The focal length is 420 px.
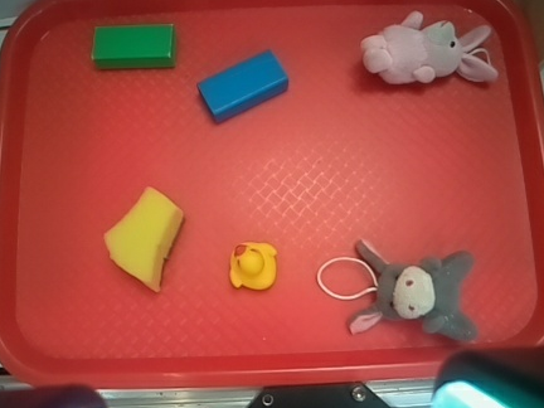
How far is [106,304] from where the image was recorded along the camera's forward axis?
0.29 metres

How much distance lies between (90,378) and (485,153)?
0.33 m

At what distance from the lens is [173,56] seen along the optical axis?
32.1 centimetres

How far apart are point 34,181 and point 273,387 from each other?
22.8 cm

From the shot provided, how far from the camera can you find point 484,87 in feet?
1.06

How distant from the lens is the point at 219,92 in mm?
312

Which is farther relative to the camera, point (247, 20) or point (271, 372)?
point (247, 20)

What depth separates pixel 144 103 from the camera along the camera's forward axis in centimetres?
32.0

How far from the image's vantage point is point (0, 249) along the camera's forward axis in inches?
11.26

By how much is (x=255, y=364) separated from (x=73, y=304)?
0.14m

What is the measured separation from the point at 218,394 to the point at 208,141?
0.18 meters

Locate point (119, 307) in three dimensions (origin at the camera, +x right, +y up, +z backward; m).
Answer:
(-0.109, -0.073, -0.289)

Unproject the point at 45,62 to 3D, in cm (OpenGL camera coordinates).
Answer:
(-17.6, 11.1, -32.7)

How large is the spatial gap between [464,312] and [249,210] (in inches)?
6.76

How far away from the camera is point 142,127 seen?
316 mm

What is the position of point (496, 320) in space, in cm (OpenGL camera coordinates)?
(16.4, -8.4, -28.8)

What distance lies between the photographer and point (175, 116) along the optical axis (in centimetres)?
31.8

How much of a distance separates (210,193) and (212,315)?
3.46 inches

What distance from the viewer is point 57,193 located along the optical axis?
12.02 inches
